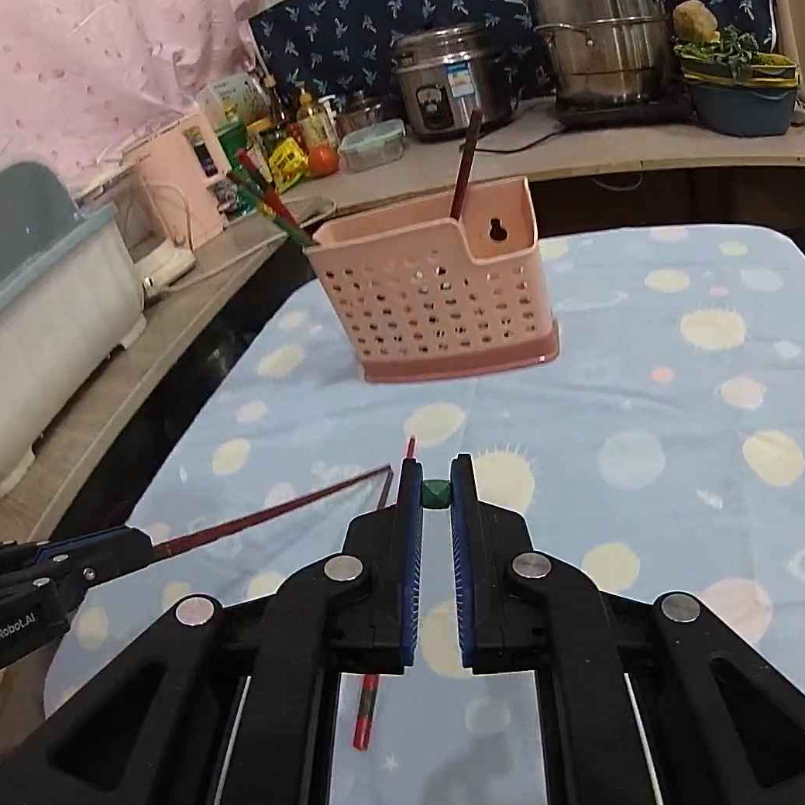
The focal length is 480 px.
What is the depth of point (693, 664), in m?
0.052
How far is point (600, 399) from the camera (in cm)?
35.2
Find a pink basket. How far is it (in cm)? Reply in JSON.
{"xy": [433, 294], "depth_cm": 38.1}
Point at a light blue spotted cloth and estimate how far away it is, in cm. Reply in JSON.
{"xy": [713, 438], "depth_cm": 29.1}
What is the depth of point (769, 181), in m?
0.699
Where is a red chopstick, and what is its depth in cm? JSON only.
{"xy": [364, 721], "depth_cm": 20.8}
